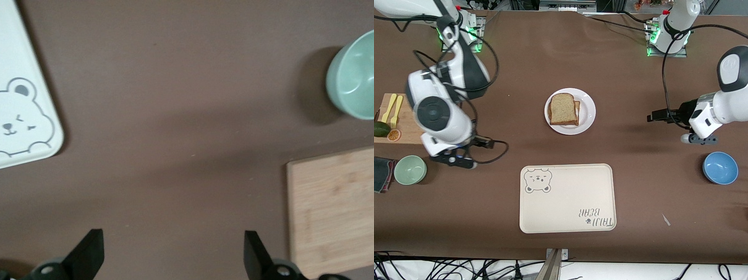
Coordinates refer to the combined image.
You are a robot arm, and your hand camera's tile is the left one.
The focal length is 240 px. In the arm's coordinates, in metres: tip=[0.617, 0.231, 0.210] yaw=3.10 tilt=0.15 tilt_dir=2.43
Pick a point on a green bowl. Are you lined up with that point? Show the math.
Green bowl: pixel (359, 74)
Where the gripper would land: (167, 159)
Offset right in the image ≈ 0.299 m
Offset up in the image ≈ 0.126 m
Image right, in the arm's axes = (cos(yaw), sin(yaw)) = (cos(3.10), sin(3.10)) = (-0.999, 0.042)
Image up, in the arm's axes = (-sin(yaw), cos(yaw)) = (-0.042, -0.999)
Move = offset right * image right + offset up * image up = 0.299 * (-0.999, 0.042) + 0.126 * (-0.042, -0.999) = (-0.304, -0.113) m
Goal = tip + move = (0.617, 0.231) + (-0.304, -0.113) = (0.313, 0.118) m
Distance to move = sqrt((-0.304)^2 + (-0.113)^2) = 0.324 m
Lined up (within 0.02 m)? 0.324 >= 0.02, so no
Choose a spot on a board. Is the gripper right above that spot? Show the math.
Board: pixel (338, 211)
Where the gripper would land: (167, 159)
Offset right in the image ≈ 0.295 m
Offset up in the image ≈ -0.104 m
Image right, in the arm's axes = (cos(yaw), sin(yaw)) = (cos(3.10), sin(3.10)) = (-0.999, 0.042)
Image up, in the arm's axes = (-sin(yaw), cos(yaw)) = (-0.042, -0.999)
Move = offset right * image right + offset up * image up = 0.295 * (-0.999, 0.042) + (-0.104) * (-0.042, -0.999) = (-0.290, 0.116) m
Goal = tip + move = (0.617, 0.231) + (-0.290, 0.116) = (0.327, 0.347) m
Distance to move = sqrt((-0.290)^2 + 0.116^2) = 0.312 m
Lined up (within 0.02 m)? 0.312 >= 0.02, so no
